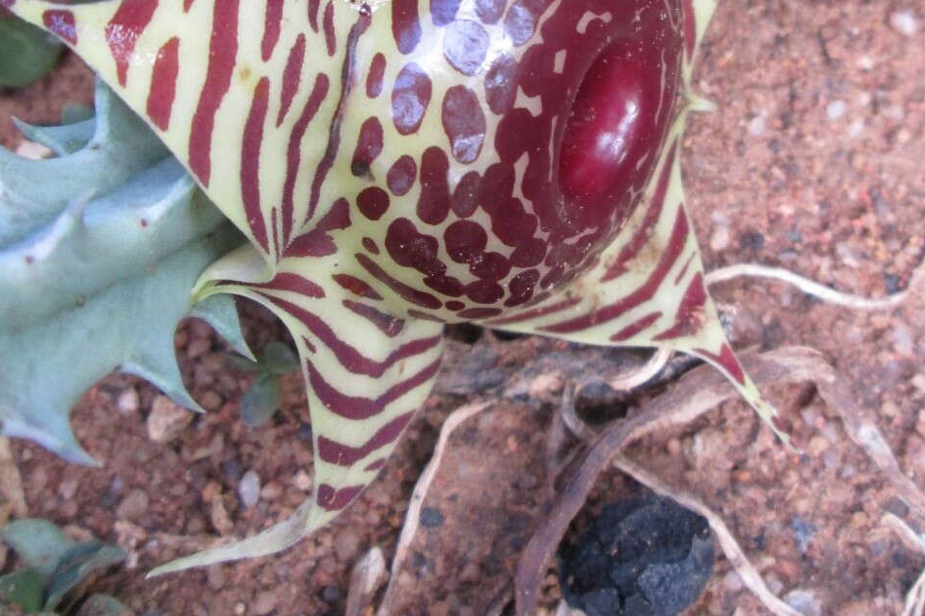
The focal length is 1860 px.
the pointed petal tip @ (250, 543) major axis length: 1 centimetre
depth at the dark red flower center @ (610, 125): 11 centimetres
